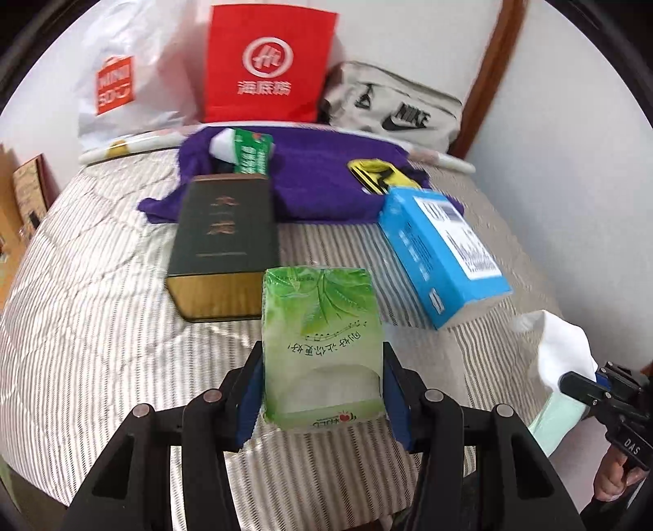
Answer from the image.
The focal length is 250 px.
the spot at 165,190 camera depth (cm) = 27.1
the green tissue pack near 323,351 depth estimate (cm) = 10.4
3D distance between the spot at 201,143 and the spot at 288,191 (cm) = 17.4
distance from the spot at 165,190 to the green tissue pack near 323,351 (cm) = 30.9
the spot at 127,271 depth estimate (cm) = 19.4
